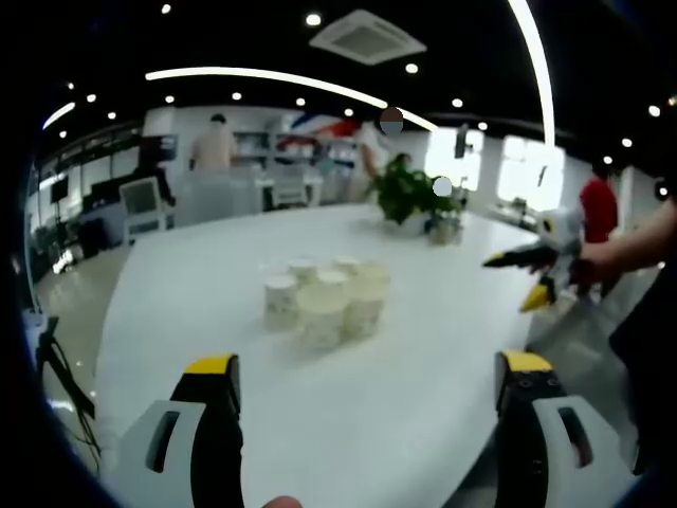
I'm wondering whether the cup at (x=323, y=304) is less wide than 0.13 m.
Yes.

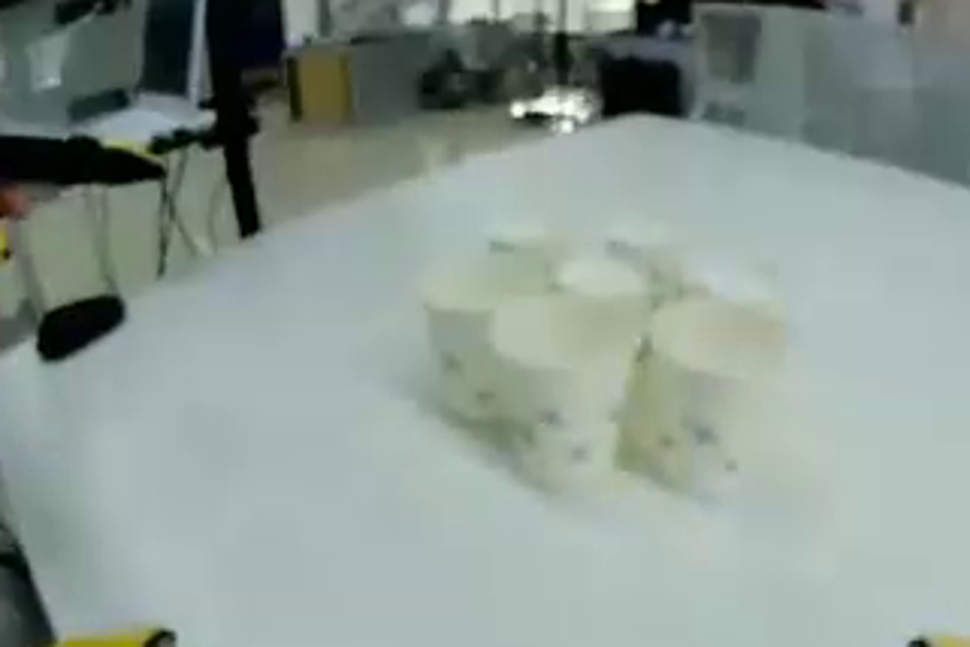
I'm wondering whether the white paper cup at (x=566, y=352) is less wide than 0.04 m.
No.

